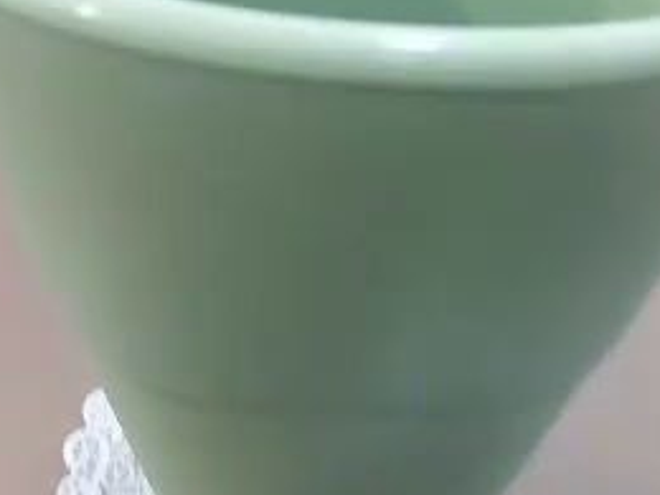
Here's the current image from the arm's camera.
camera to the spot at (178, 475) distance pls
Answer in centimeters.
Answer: 11.9
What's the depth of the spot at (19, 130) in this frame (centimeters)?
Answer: 7.5
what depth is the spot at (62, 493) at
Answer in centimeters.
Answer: 19.9
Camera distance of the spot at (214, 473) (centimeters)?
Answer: 10.9
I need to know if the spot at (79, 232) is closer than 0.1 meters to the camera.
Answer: yes
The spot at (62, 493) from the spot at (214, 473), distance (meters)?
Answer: 0.105
